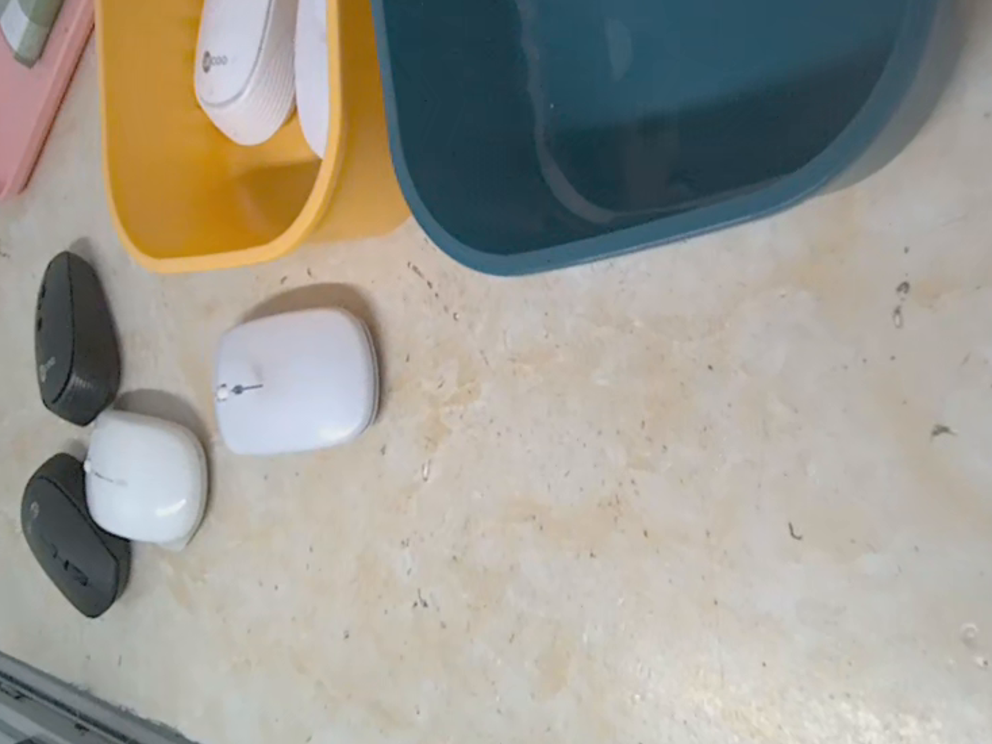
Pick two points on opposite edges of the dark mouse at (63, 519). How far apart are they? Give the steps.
Actual span ≈ 8.4 cm
Endpoints: (35, 472), (112, 602)
Span in pixels = √((112 - 35)² + (602 - 472)²) = 151 px
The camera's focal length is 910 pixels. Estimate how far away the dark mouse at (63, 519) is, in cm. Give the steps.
Depth = focal length · actual span / span in pixels = 910 · 8.4 / 151 = 50.6 cm
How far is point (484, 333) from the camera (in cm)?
34.3
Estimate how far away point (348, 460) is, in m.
0.395
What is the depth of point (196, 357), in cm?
46.7
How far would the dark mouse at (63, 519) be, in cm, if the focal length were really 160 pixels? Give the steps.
Depth = focal length · actual span / span in pixels = 160 · 8.4 / 151 = 8.9 cm
